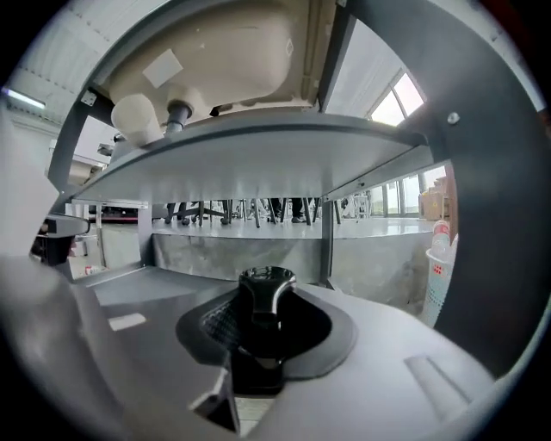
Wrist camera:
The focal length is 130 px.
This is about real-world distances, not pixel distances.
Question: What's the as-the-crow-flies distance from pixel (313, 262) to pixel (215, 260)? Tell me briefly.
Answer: Estimated: 311 mm.

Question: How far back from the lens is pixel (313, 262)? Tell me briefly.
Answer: Somewhere near 368 mm.

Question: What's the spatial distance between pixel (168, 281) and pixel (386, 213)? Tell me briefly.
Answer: 5369 mm

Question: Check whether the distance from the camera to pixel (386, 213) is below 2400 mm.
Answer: No.

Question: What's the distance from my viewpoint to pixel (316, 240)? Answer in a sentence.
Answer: The depth is 364 mm.

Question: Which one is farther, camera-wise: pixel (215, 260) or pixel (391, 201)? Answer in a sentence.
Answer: I think pixel (391, 201).

